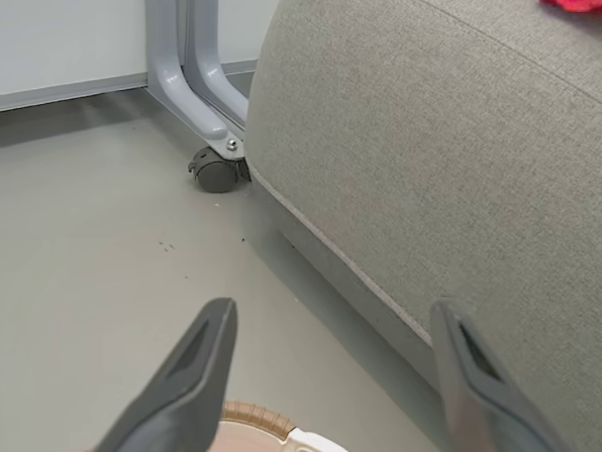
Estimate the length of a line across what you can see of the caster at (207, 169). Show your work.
Actual size ≈ 6.5 cm
Opposite edges: (190, 162), (237, 181)
Apparent size = sqrt((237 - 190)^2 + (181 - 162)^2) = 51 px
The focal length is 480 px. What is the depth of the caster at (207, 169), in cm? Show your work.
Depth = focal length * actual size / apparent size = 480 * 6.5 / 51 = 61.2 cm
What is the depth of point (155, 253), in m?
0.57
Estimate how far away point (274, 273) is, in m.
0.59
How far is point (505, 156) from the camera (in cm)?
31.1
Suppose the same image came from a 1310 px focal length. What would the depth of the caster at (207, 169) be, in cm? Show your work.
Depth = focal length * actual size / apparent size = 1310 * 6.5 / 51 = 167.0 cm
